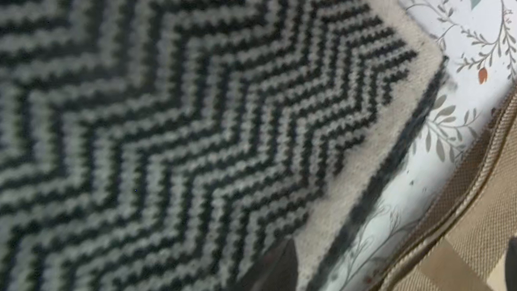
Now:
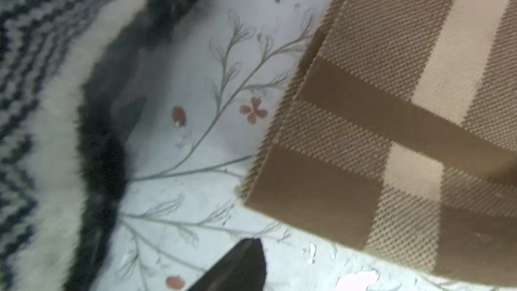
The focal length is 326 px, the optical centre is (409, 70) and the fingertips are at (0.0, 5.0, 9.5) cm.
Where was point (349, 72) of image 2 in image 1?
[456, 250]
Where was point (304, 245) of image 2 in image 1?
out of view
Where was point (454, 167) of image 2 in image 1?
out of view
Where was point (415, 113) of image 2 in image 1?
out of view
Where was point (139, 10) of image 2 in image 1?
[344, 219]
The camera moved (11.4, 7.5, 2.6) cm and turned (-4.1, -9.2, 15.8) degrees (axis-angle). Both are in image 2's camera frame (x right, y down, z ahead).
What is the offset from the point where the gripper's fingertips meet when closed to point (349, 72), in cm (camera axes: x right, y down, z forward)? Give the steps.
Same point in image 1: (456, 250)
Lens distortion: small
Corrected for the turn = (456, 250) rotated by (4.1, 9.2, -15.8) degrees = (553, 202)
Disparity in x = 553 - 349 = 204 px
Pixels from centre = 553 - 409 = 144 px
Depth = (focal length × move right - pixels from centre × move ahead) / disparity = (326 × 11.4 - 144 × 2.6) / 204 = (3716.4 - 374.4) / 204 = 3342 / 204 = 16.4 cm
Right of the camera = (x - centre x) × depth / focal length = (349 - 409) × 16.4 / 326 = -3.0 cm
Down from the camera = (y - centre y) × depth / focal length = (72 - 70) × 16.4 / 326 = 0.1 cm
From the fingertips = (right, down, depth) - fingertips = (-3.0, 0.1, 16.4) - (0.0, 5.0, 9.5) = (-3.0, -4.9, 6.9) cm
If I closed now, would that point be between the fingertips? no
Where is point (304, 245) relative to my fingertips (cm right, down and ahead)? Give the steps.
Same point in image 1: out of view, so can't triangulate
Depth ≈ 16.0 cm
Right of the camera ≈ -5.1 cm
Down from the camera ≈ 8.0 cm
From the fingertips = (right, down, depth) - fingertips = (-5.1, 8.0, 16.0) - (0.0, 5.0, 9.5) = (-5.1, 3.0, 6.5) cm
If I closed now, would that point be between the fingertips? no
